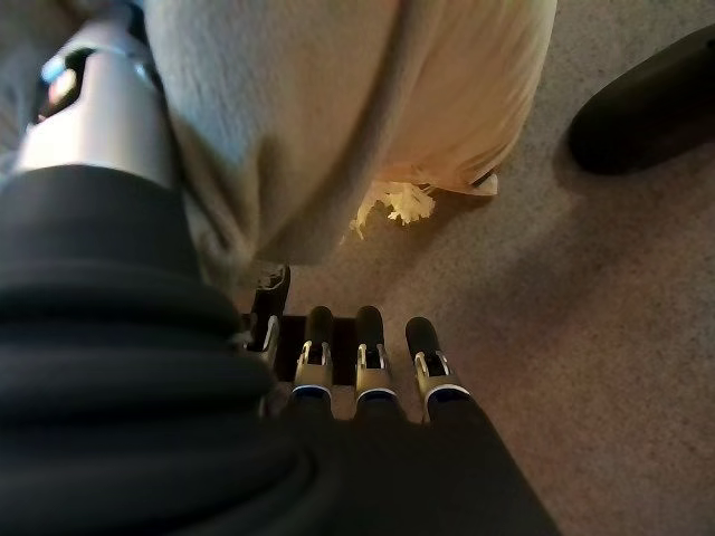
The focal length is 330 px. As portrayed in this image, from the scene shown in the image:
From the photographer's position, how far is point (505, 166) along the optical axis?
299 millimetres

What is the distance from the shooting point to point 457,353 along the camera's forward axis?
324mm

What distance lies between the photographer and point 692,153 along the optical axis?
9.63 inches

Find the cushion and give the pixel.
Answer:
(335, 112)

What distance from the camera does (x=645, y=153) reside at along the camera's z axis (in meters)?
0.24
